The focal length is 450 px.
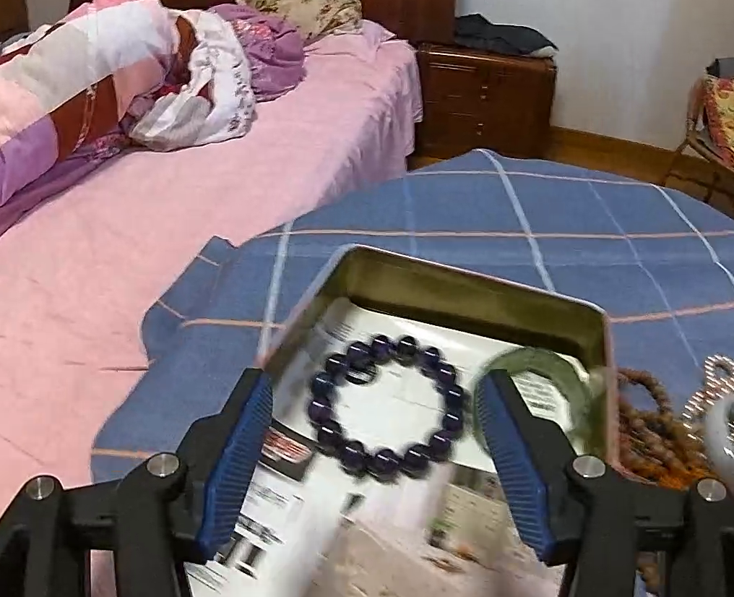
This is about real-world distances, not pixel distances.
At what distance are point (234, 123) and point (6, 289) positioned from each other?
0.553m

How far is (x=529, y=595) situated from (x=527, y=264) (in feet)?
0.732

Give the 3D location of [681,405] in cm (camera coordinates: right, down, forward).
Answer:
(18.7, 6.8, 21.3)

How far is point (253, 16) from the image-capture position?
1046mm

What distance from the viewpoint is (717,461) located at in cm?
15.6

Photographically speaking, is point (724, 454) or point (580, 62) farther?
point (580, 62)

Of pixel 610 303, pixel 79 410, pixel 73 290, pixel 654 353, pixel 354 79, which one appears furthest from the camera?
pixel 354 79

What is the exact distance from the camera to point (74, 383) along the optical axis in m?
0.387

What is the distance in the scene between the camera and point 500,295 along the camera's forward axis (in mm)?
231

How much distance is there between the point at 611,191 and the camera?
37.8 cm

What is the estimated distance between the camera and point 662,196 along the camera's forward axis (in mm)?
375

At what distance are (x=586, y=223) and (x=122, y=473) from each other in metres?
0.372

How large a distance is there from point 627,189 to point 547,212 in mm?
121

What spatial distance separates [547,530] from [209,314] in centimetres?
23.2

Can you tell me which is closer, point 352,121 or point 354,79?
point 352,121

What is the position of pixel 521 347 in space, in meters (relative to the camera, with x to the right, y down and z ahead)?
(0.082, 0.027, 0.225)

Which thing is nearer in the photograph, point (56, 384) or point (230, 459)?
point (230, 459)

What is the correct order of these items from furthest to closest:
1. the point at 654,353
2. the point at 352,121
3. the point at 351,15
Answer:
the point at 351,15, the point at 352,121, the point at 654,353

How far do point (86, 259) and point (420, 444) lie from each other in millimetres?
554

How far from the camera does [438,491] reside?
18.5 centimetres

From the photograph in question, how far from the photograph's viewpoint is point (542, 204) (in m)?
0.355

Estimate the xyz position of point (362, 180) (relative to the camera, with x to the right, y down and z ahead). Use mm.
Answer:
(-10, -246, 910)

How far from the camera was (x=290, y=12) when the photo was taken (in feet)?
4.434
